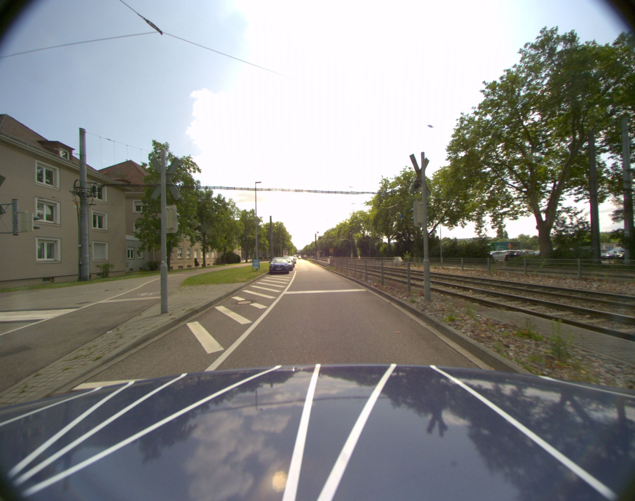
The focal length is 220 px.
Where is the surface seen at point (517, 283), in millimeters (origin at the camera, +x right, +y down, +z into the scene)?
(11133, 1723, 12467)

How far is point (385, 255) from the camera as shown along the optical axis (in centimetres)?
5873

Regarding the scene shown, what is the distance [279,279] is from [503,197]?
26.7 m

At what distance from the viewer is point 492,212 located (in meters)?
29.0

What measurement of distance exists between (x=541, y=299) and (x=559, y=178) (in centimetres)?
2288

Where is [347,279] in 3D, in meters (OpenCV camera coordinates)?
(1.92, 1.82, 15.07)

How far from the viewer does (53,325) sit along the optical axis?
19.2 ft

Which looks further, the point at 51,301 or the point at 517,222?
the point at 517,222

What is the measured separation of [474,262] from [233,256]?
167 ft

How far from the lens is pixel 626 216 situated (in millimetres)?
16007

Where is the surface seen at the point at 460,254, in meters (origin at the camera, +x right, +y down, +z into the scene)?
(20.30, 0.23, 31.90)

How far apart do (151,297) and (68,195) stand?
1818cm

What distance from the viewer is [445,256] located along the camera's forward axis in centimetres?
3565

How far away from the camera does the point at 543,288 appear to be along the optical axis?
11148 millimetres

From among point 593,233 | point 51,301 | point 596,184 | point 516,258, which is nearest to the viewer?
point 51,301

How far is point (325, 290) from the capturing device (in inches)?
439

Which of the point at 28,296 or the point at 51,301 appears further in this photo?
the point at 28,296

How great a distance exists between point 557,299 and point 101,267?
31047 millimetres

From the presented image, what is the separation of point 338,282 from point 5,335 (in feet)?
41.4

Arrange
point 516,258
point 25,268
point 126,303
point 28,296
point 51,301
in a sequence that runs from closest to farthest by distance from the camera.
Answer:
point 126,303 → point 51,301 → point 28,296 → point 25,268 → point 516,258

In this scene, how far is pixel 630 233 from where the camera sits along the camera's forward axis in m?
15.6

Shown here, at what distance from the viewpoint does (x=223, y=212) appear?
38.5 m

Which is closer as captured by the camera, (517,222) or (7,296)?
(7,296)
